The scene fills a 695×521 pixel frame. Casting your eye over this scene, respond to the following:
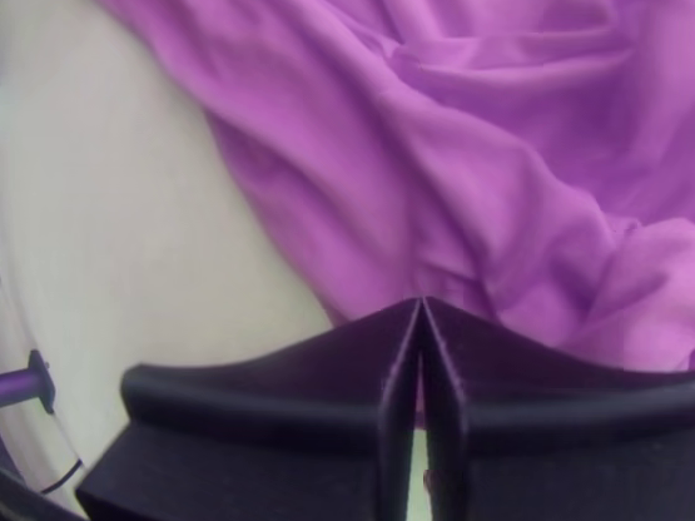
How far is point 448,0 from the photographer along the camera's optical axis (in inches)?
4.51

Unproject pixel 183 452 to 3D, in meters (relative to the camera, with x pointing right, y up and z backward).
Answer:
(-0.018, -0.021, -0.040)

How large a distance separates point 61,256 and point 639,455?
334 millimetres

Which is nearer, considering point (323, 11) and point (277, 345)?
point (323, 11)

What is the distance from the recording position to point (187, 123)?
191mm

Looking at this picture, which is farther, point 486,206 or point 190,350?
point 190,350

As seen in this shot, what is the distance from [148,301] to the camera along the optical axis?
0.217 m

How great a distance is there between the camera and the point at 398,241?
0.386ft

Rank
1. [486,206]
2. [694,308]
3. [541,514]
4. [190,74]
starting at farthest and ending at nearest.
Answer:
[190,74] > [486,206] > [694,308] > [541,514]

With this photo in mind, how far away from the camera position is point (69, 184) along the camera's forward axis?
0.829ft

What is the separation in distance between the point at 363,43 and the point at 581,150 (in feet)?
0.249

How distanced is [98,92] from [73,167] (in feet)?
0.179

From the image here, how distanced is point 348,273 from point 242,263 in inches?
2.76

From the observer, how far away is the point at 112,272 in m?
0.233

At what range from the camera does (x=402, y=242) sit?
117 mm

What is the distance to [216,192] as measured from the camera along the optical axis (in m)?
0.186

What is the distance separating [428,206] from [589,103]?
0.051m

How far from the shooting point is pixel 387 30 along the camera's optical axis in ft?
0.414

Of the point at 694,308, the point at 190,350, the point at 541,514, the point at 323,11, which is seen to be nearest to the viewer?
the point at 541,514

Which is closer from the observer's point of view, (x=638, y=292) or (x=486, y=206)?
(x=638, y=292)

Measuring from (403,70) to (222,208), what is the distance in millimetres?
105

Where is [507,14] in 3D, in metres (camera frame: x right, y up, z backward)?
(0.048, 0.075, -0.110)

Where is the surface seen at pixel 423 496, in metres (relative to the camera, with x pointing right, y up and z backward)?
(0.027, -0.099, -0.158)
